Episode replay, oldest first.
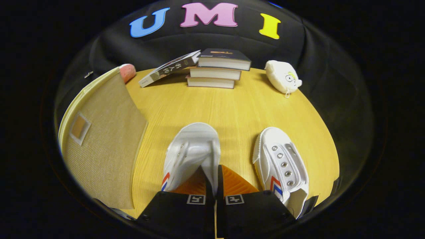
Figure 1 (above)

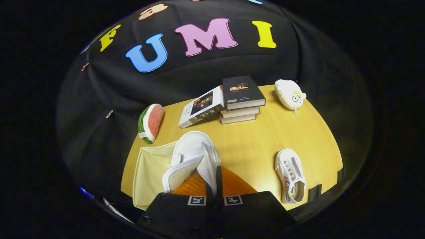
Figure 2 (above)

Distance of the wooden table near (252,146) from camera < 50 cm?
yes
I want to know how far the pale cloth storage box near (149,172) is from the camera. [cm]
29.1 cm
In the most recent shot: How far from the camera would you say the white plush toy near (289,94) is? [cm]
41.1 cm
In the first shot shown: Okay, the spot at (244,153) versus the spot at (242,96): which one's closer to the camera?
the spot at (244,153)
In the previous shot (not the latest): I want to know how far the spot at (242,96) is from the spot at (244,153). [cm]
21.3 cm
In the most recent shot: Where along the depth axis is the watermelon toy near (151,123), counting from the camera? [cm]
53.1 cm
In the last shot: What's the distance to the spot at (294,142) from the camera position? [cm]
33.8 cm
